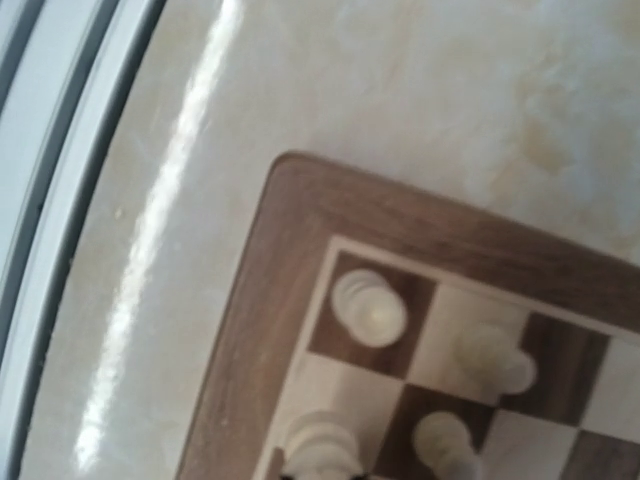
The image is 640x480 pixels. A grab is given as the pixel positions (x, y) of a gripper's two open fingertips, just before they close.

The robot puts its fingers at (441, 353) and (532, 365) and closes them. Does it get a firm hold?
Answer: Yes

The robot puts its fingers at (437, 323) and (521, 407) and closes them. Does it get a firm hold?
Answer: Yes

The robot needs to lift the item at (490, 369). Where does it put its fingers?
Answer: [[485, 409], [492, 298]]

